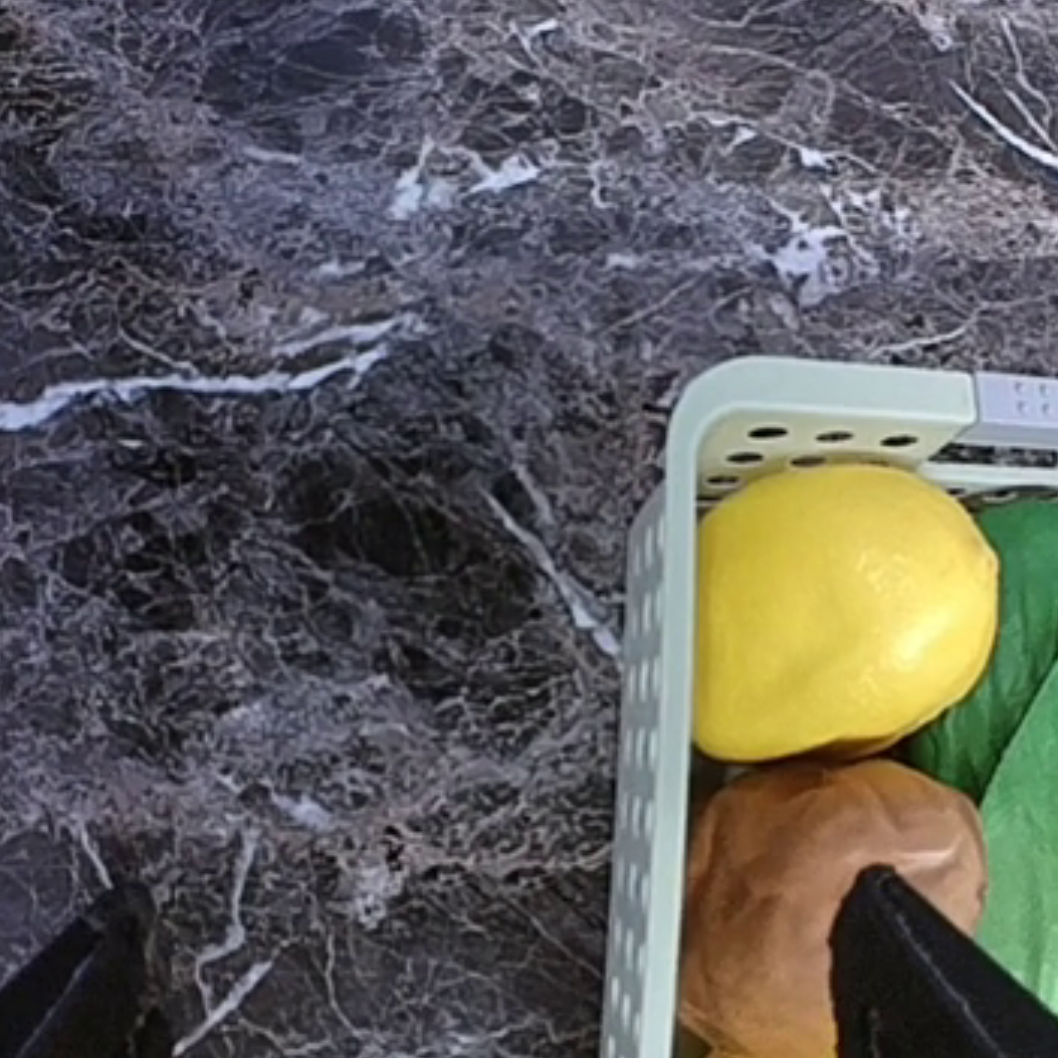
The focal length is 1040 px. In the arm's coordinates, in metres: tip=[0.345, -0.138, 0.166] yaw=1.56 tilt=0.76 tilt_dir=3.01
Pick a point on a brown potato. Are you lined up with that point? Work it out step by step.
Brown potato: at (785, 842)
Spot straight below the gripper: (434, 819)
Offset right in the image ≈ 0.062 m
Offset up in the image ≈ -0.002 m
Image right, in the arm's axes = (cos(yaw), sin(yaw)) = (cos(1.56), sin(1.56)) = (0.011, 1.000)
Image up, in the arm's axes = (-sin(yaw), cos(yaw)) = (-1.000, 0.011)
Move = offset right × image right + offset up × image up = 0.062 × (0.011, 1.000) + (-0.002) × (-1.000, 0.011) = (0.003, 0.062) m
Target = tip + move = (0.345, -0.138) + (0.003, 0.062) = (0.348, -0.076) m
Length of the move = √(0.003² + 0.062²) = 0.062 m
Lined up (within 0.02 m)? 0.062 ≥ 0.02, so no
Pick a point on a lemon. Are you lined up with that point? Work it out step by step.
Lemon: at (845, 625)
Spot straight below the gripper: (434, 819)
Offset right in the image ≈ 0.074 m
Offset up in the image ≈ 0.038 m
Image right, in the arm's axes = (cos(yaw), sin(yaw)) = (cos(1.56), sin(1.56)) = (0.011, 1.000)
Image up, in the arm's axes = (-sin(yaw), cos(yaw)) = (-1.000, 0.011)
Move = offset right × image right + offset up × image up = 0.074 × (0.011, 1.000) + 0.038 × (-1.000, 0.011) = (-0.037, 0.074) m
Target = tip + move = (0.345, -0.138) + (-0.037, 0.074) = (0.308, -0.064) m
Length of the move = √((-0.037)² + 0.074²) = 0.083 m
Lined up (within 0.02 m)? 0.083 ≥ 0.02, so no
